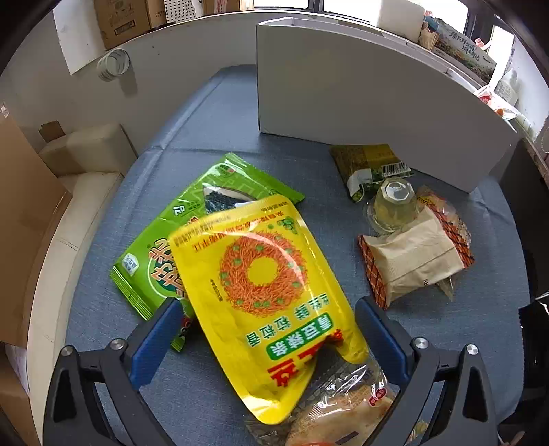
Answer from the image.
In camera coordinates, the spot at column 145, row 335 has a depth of 7.1 cm.
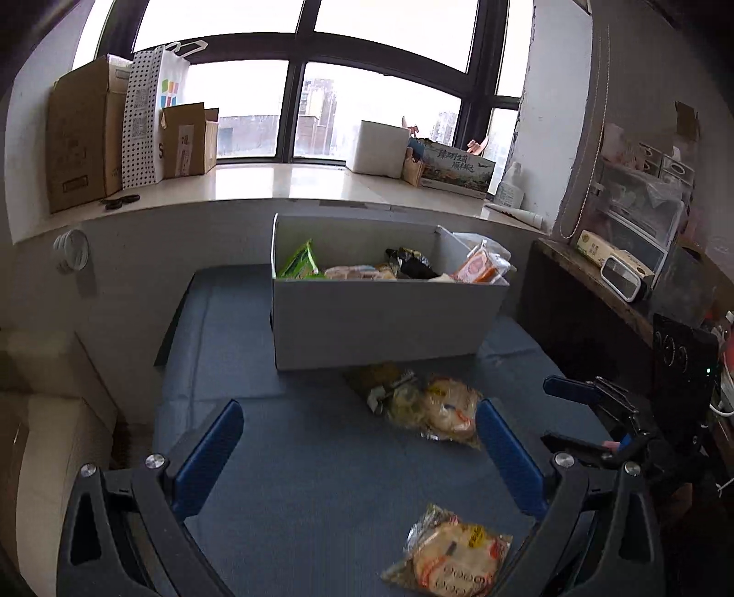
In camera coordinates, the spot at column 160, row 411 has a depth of 23.5 cm.
